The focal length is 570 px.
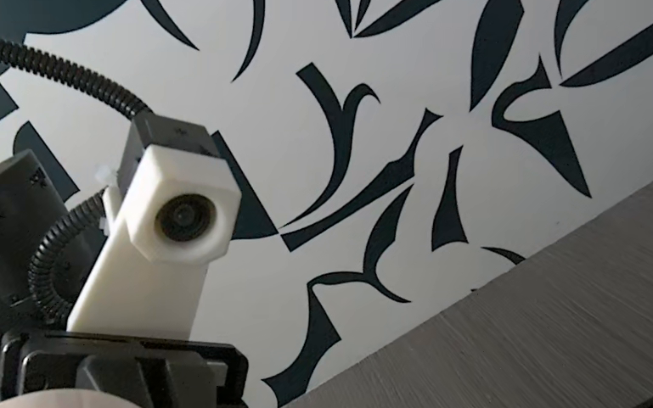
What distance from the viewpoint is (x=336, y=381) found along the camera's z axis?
65.5 centimetres

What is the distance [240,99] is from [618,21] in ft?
1.333

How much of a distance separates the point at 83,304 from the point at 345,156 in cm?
49.8

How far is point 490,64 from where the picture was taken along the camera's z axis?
69.0 cm

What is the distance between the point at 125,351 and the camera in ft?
0.628

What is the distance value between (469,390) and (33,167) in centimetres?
44.5

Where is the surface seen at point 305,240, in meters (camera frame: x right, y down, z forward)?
(-0.032, 0.044, 0.691)

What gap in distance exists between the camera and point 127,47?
23.01 inches

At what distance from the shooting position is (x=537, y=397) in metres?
0.516

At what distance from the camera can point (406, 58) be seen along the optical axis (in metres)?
0.665

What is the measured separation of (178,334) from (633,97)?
0.665 m

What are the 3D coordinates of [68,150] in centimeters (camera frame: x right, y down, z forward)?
(-28.5, -5.5, 59.1)

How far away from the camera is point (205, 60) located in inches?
23.96

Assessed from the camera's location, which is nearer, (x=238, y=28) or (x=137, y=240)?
(x=137, y=240)

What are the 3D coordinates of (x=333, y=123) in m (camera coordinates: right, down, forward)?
(-0.001, -0.079, 0.663)

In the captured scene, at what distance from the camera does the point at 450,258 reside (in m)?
0.744

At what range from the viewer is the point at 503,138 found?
2.351 ft

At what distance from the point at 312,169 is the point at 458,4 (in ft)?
0.699

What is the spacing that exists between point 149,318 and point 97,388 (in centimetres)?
4.3
